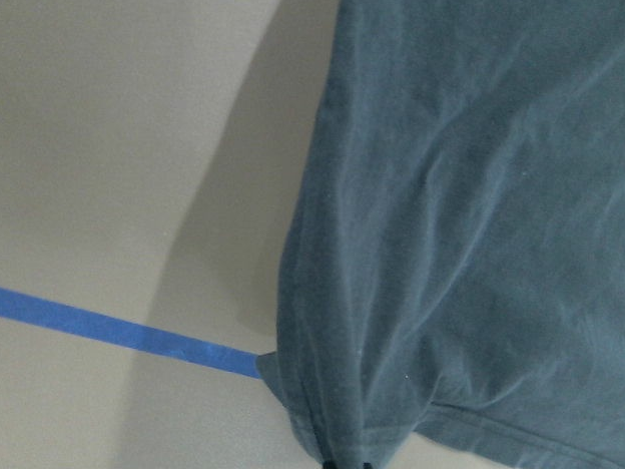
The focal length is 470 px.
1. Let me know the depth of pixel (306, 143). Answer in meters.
About 0.189 m.
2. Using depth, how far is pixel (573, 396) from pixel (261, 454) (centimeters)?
Best guess: 18.8 cm.
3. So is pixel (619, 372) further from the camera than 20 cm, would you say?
Yes
